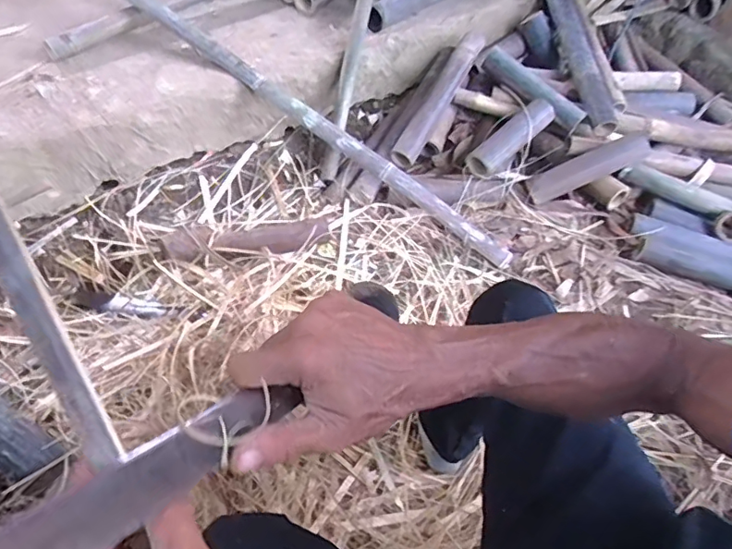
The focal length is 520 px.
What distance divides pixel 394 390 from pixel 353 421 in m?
0.04

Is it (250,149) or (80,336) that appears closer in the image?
(80,336)

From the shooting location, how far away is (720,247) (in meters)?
1.37

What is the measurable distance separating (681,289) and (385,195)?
79.9 centimetres

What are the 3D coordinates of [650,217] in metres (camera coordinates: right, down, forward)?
(0.761, -0.152, 1.398)

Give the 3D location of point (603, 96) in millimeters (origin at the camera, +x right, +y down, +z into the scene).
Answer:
(688, -516, 1515)

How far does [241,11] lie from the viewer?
1574 millimetres

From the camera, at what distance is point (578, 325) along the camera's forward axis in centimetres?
39.6

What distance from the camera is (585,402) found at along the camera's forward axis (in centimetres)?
39.5

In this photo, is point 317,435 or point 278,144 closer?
point 317,435

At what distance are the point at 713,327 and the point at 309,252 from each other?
0.99 m

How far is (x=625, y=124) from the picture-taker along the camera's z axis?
1544 millimetres

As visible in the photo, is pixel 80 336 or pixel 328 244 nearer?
pixel 80 336

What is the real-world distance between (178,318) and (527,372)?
93.8cm

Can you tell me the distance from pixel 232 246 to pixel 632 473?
0.97 metres

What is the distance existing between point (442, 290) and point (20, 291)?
3.410 ft

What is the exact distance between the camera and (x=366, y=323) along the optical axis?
1.165 ft

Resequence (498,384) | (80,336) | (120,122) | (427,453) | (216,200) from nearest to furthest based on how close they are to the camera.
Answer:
(498,384) → (427,453) → (80,336) → (120,122) → (216,200)

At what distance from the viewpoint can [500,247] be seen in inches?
53.53

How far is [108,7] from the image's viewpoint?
1.46 m

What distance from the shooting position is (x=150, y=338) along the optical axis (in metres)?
1.12

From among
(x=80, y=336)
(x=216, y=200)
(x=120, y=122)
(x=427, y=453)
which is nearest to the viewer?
(x=427, y=453)

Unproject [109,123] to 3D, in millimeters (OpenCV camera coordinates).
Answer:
(-613, -361, 1249)
